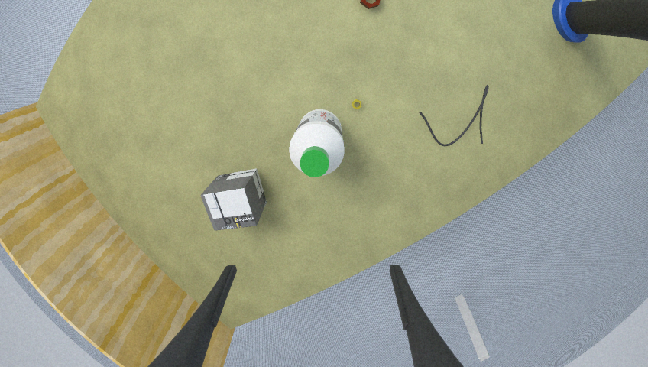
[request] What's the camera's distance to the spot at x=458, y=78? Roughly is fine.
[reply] 38 centimeters.
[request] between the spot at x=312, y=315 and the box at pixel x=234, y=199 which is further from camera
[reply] The spot at x=312, y=315.
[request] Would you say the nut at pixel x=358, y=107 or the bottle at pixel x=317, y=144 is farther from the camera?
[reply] The nut.
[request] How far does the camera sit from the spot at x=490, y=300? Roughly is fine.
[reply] 161 centimeters.
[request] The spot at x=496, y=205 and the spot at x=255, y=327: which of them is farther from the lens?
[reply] The spot at x=255, y=327.
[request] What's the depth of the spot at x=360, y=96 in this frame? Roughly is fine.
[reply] 40 centimeters.
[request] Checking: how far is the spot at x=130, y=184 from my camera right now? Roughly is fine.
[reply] 47 centimeters.
